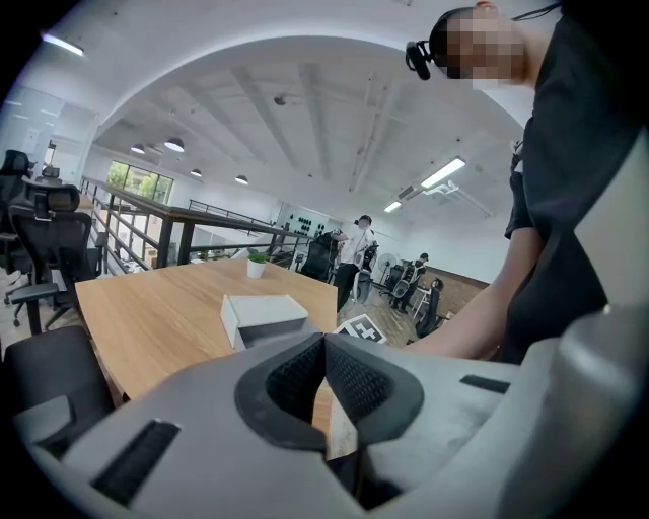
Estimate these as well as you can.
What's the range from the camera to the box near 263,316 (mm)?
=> 417
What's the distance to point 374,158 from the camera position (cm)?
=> 341.8
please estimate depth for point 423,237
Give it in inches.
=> 183.5
